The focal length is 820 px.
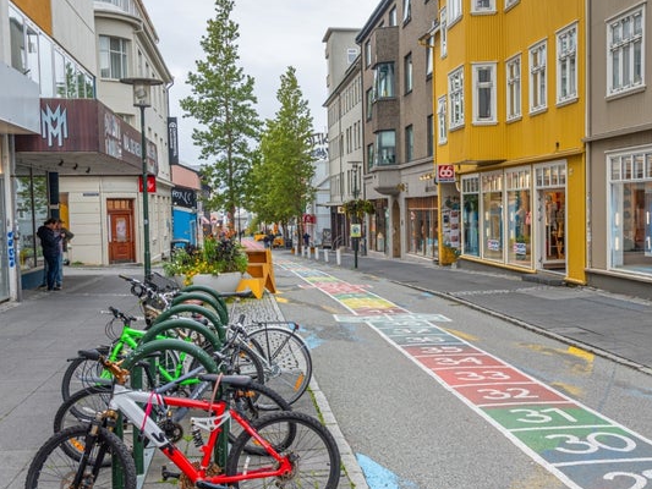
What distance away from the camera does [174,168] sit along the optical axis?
5678 cm

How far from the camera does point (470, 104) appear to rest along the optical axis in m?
25.3

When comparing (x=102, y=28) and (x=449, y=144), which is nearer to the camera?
(x=449, y=144)

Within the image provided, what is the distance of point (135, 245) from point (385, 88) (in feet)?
49.4

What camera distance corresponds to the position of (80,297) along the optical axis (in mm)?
19054

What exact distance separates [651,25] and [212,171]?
26.4 metres

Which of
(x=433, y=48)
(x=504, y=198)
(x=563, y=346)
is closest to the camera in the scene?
(x=563, y=346)

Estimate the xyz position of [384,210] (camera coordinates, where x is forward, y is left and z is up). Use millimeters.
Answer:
(46583, -3374, 1924)

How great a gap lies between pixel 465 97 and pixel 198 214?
51.0 meters

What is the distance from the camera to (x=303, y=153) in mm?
63581

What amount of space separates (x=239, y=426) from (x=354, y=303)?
43.6ft

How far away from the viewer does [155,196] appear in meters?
44.1

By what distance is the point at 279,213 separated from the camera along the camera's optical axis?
64.9 metres

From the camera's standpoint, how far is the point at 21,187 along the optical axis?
21.3m

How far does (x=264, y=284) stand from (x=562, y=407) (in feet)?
41.3

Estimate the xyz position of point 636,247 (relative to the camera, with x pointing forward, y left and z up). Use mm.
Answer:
(16721, -6553, -60)

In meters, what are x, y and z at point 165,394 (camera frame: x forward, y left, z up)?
(4.98, 0.95, -0.90)

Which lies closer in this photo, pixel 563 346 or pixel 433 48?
pixel 563 346

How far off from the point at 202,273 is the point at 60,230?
18.2 feet

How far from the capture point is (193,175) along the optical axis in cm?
6551

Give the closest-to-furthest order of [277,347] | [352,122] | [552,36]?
1. [277,347]
2. [552,36]
3. [352,122]

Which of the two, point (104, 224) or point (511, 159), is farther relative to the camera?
point (104, 224)

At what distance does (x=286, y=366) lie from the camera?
330 inches
